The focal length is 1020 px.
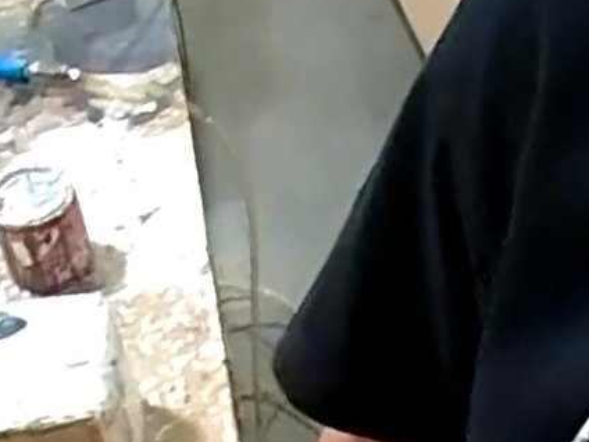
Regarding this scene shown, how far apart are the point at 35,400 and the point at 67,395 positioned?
0.057 feet

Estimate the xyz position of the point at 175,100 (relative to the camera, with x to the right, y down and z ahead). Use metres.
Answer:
(-0.113, -0.115, 0.969)

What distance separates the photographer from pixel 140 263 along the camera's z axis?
78.8 centimetres

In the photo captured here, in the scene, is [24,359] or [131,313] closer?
[24,359]

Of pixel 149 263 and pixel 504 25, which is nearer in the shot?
pixel 504 25

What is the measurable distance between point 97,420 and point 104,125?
1.456ft

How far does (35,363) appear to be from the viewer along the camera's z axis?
22.76 inches

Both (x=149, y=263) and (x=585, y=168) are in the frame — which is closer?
(x=585, y=168)

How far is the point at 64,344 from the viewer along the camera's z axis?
587mm

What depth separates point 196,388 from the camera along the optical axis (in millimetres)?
693

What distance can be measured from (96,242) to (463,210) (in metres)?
0.565

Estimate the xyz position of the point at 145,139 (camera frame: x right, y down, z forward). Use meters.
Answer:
(-0.135, -0.074, 0.919)

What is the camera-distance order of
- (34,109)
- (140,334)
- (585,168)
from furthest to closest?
(34,109)
(140,334)
(585,168)

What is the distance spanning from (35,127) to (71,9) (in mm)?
211

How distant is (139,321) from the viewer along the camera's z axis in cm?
74.4

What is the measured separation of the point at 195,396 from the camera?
0.689 metres

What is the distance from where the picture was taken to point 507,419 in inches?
11.15

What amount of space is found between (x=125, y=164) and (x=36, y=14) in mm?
325

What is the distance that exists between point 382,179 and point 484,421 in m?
0.083

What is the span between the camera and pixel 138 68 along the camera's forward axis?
1.031m

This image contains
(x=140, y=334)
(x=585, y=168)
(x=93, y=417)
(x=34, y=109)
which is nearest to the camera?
(x=585, y=168)

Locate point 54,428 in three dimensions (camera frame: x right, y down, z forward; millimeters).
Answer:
(-131, 113, 552)

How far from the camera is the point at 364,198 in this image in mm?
344
